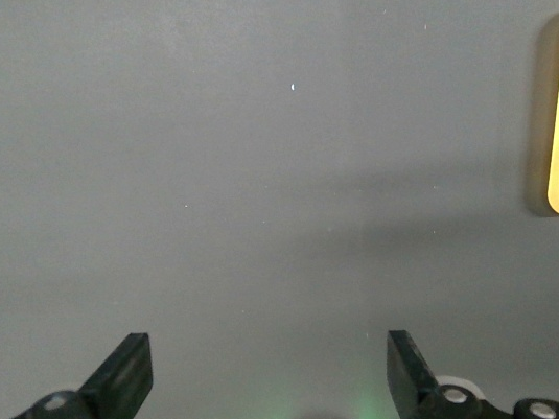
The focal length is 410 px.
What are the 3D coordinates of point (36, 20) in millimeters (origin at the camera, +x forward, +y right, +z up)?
(512, -304, 237)

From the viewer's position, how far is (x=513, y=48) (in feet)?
1.599

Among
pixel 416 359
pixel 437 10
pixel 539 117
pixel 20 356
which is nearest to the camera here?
pixel 416 359

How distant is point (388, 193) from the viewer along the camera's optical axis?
1.819ft

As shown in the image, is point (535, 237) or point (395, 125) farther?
point (535, 237)

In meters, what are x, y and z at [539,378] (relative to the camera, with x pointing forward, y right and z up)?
(0.633, 0.419, -0.273)

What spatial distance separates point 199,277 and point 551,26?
57.4 centimetres

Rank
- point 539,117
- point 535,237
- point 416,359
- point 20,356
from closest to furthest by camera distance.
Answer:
point 416,359 → point 539,117 → point 535,237 → point 20,356

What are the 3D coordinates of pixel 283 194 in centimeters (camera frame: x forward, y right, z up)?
(56.4, 0.6, 2.0)

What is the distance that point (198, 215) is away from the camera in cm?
58.1

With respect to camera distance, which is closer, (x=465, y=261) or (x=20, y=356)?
(x=465, y=261)

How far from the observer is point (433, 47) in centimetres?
49.3

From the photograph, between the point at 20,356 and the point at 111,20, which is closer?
the point at 111,20

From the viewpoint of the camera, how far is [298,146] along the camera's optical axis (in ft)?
1.778

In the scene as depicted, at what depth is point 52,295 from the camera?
63.4 cm

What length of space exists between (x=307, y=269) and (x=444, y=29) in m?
0.366

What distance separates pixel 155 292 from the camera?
62.3 cm

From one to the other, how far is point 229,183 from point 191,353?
0.290 meters

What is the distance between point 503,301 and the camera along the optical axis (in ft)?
1.952

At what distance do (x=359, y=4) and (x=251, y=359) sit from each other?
0.537m

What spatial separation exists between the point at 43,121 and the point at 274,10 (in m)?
0.340

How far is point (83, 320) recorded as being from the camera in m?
0.645
